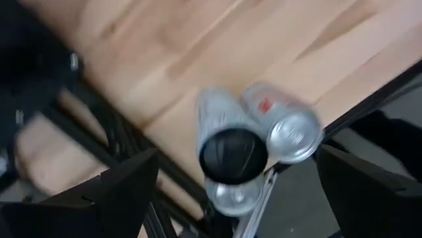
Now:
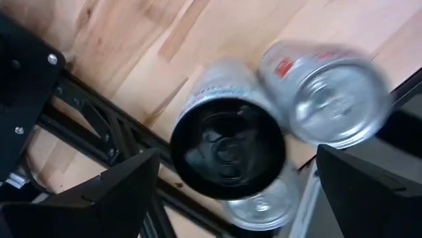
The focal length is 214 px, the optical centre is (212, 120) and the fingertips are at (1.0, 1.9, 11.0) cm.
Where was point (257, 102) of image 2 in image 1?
[255, 131]
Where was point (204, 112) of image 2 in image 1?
[224, 132]
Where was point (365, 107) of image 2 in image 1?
[309, 138]
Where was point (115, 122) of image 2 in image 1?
[120, 124]
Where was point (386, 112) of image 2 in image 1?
[319, 142]
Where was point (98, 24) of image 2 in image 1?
[120, 39]
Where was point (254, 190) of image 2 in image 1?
[242, 181]
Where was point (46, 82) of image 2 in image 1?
[61, 80]
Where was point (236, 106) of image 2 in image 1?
[243, 131]
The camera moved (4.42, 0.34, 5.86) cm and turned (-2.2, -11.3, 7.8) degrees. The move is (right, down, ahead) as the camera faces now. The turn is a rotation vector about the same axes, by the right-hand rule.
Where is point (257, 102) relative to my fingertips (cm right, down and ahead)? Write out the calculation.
Match in image 1: (255, 131)
Lens distortion: small
Corrected for the turn = (255, 131) rotated by (2.2, 11.3, -7.8) degrees = (302, 114)
Parallax in x = 302 - 257 = 45 px
Pixels from centre = 302 - 212 = 90 px
Depth = (focal length * move right - pixels from centre * move ahead) / parallax = (214 * 4.42 - 90 * 5.86) / 45 = (945.88 - 527.4) / 45 = 418.48 / 45 = 9.3 cm
Right of the camera = (x - centre x) * depth / focal length = (257 - 212) * 9.3 / 214 = 2.0 cm
Down from the camera = (y - centre y) * depth / focal length = (102 - 120) * 9.3 / 214 = -0.8 cm
Offset = (right, down, depth) - fingertips = (2.0, -0.8, 9.3) - (1.0, 1.9, 11.0) = (1.0, -2.7, -1.7) cm
Would the fingertips close on that exact spot? no
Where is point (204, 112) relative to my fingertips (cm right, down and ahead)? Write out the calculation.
Match in image 1: (224, 132)
Lens distortion: small
Corrected for the turn = (224, 132) rotated by (2.2, 11.3, -7.8) degrees = (268, 119)
Parallax in x = 268 - 204 = 64 px
Pixels from centre = 268 - 212 = 56 px
Depth = (focal length * move right - pixels from centre * move ahead) / parallax = (214 * 4.42 - 56 * 5.86) / 64 = (945.88 - 328.16) / 64 = 617.72 / 64 = 9.7 cm
Right of the camera = (x - centre x) * depth / focal length = (204 - 212) * 9.7 / 214 = -0.4 cm
Down from the camera = (y - centre y) * depth / focal length = (112 - 120) * 9.7 / 214 = -0.4 cm
Offset = (right, down, depth) - fingertips = (-0.4, -0.4, 9.7) - (1.0, 1.9, 11.0) = (-1.4, -2.3, -1.3) cm
Would the fingertips close on that exact spot? no
